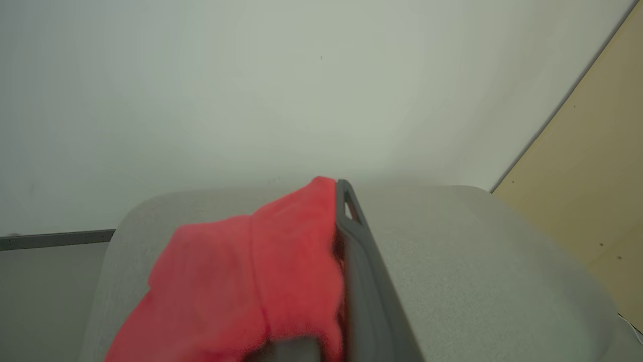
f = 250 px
(1) Is point (x=579, y=25) located more distant from the camera compared to point (x=87, y=19)?
Solution: Yes.
(2) Let me check the distance from point (x=87, y=19) to point (x=579, y=25).
Solution: ~127.0 centimeters.
(3) What distance is point (x=276, y=61) from the camera at?
Solution: ~53.8 centimeters.
(4) Where along the depth axis is point (x=212, y=73), counting from the camera?
Solution: ~51.3 centimeters.
(5) What's the distance to point (x=71, y=114) from the camera position?
Solution: ~47.1 centimeters.
